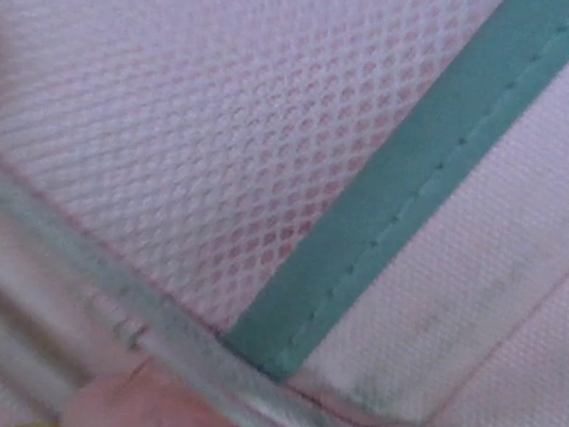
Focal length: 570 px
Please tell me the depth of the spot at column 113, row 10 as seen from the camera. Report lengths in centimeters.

The depth is 8.1cm.

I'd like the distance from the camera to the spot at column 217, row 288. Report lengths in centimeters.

Maybe 8.1cm.

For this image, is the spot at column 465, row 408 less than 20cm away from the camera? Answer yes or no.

Yes.

